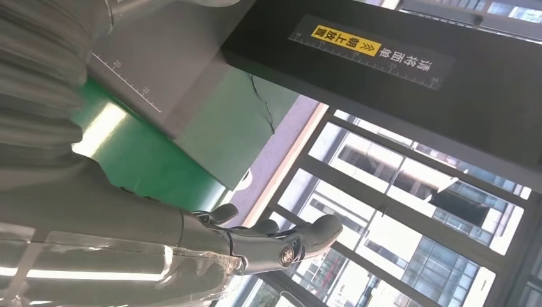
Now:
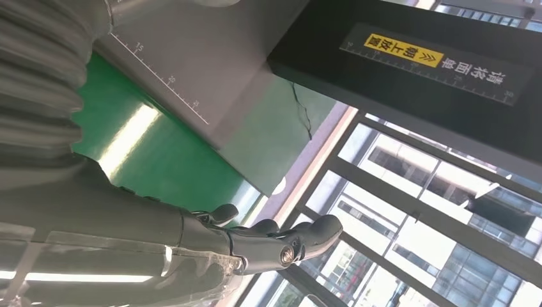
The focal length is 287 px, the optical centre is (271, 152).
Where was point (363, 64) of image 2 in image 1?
[310, 54]
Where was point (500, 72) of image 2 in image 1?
[428, 60]
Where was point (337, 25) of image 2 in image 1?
[287, 17]
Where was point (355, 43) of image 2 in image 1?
[303, 33]
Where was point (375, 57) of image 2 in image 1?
[321, 46]
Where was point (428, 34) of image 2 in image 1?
[368, 26]
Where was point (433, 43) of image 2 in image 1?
[373, 34]
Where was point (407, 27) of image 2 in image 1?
[350, 19]
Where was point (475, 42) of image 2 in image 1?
[408, 33]
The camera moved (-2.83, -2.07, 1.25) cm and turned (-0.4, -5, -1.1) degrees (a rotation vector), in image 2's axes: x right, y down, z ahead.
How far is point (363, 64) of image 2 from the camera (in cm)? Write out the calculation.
In image 1: (310, 54)
Lens distortion: small
With the camera's turn undone = (310, 54) rotated by (0.4, 5, 1.1) degrees = (338, 51)
Disparity in x = 338 − 363 = -25 px
Pixels from centre = 338 − 271 = 67 px
Depth = (focal length × move right − pixels from centre × move ahead) ÷ disparity = (287 × (-2.83) − 67 × 1.25) ÷ (-25) = (-812.21 − 83.75) ÷ (-25) = -895.96 ÷ (-25) = 35.8 cm
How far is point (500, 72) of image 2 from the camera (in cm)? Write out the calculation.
In image 1: (428, 60)
Lens distortion: small
With the camera's turn undone = (428, 60) rotated by (0.4, 5, 1.1) degrees = (465, 56)
Disparity in x = 465 − 500 = -35 px
Pixels from centre = 465 − 271 = 194 px
Depth = (focal length × move right − pixels from centre × move ahead) ÷ disparity = (287 × (-2.83) − 194 × 1.25) ÷ (-35) = (-812.21 − 242.5) ÷ (-35) = -1054.71 ÷ (-35) = 30.1 cm
